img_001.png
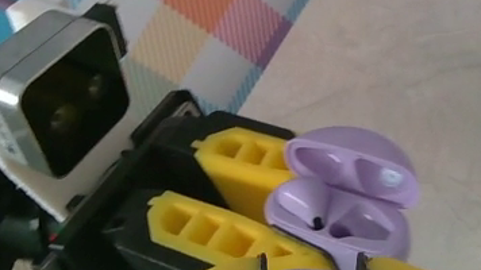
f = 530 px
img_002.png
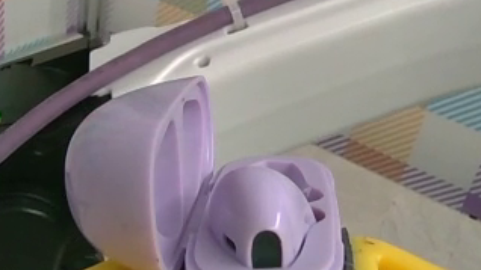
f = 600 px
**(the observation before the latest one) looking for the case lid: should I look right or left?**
Right

